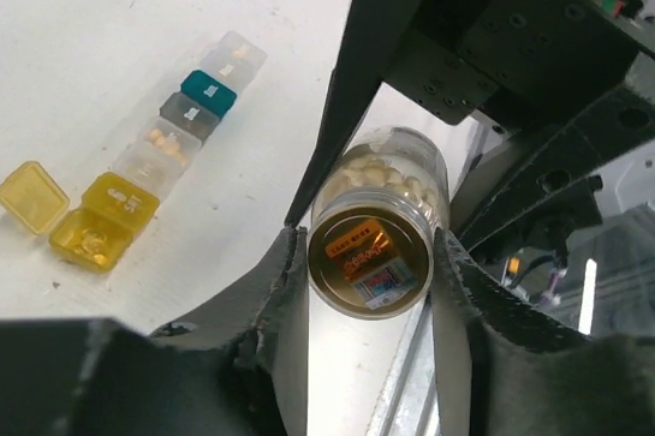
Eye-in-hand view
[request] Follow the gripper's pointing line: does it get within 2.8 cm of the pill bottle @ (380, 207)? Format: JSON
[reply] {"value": true}
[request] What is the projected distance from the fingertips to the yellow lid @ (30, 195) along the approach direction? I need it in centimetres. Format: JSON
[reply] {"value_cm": 8}
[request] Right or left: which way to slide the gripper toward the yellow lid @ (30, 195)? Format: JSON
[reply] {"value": "left"}
